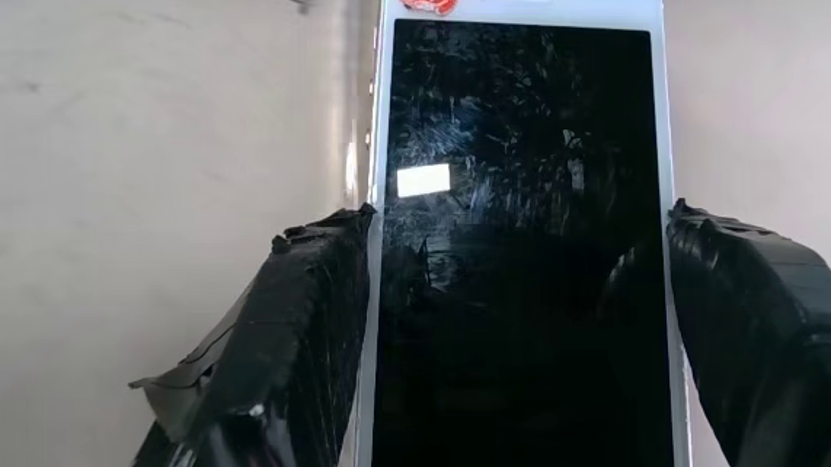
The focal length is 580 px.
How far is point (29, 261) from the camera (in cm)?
9.3
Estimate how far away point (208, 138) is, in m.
0.105
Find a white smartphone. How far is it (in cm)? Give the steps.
Pixel: (521, 378)
Edge pixels: (370, 243), (664, 243)
Span in the image = 664 - 370 = 294 px
True span ≈ 5.0 cm
Distance = focal length * true span / span in the image = 580 * 5.0 / 294 = 9.9 cm
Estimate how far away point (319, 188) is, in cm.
10.8
